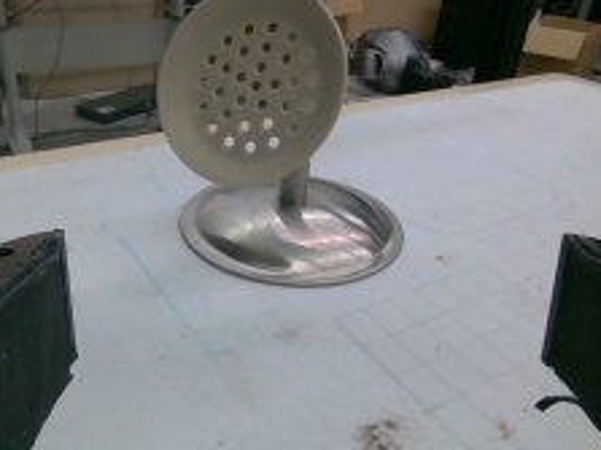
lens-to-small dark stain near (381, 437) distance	248 mm.
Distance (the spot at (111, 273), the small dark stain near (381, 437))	176 mm.
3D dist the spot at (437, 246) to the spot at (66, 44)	1812 mm.
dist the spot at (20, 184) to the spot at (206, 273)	177 mm.
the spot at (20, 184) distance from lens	414 mm.
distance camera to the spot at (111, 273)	330 mm.
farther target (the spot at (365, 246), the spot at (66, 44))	The spot at (66, 44).
